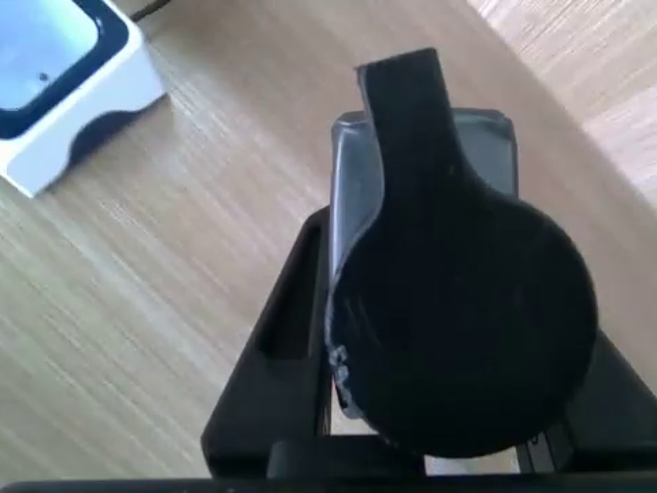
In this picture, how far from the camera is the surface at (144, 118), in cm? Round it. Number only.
30
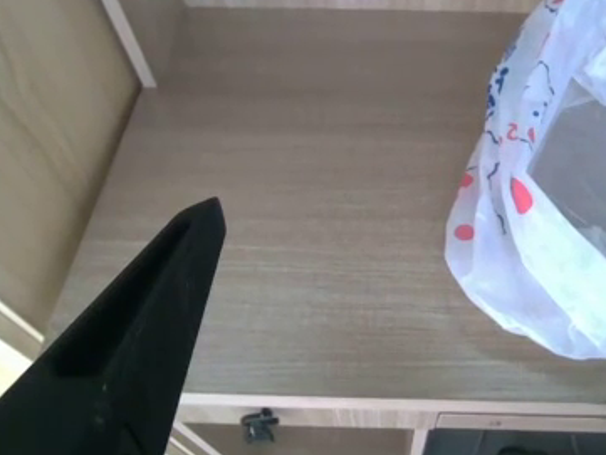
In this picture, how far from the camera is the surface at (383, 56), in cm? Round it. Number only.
60
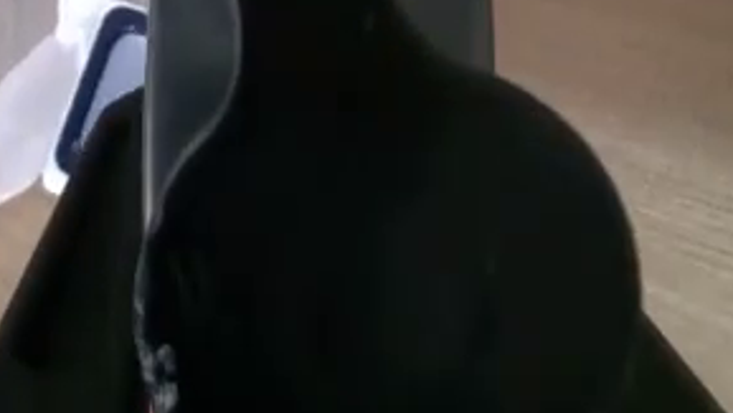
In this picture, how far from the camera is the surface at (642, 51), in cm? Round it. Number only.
38
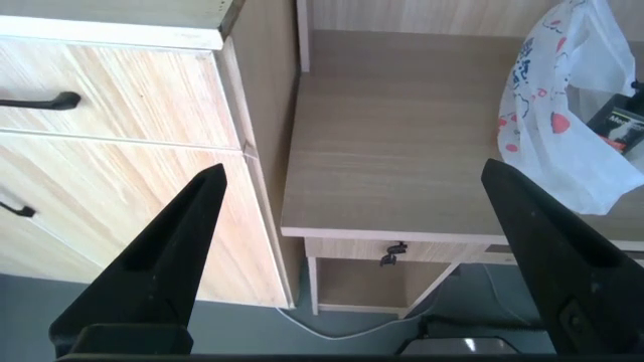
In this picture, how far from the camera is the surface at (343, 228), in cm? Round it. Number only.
44
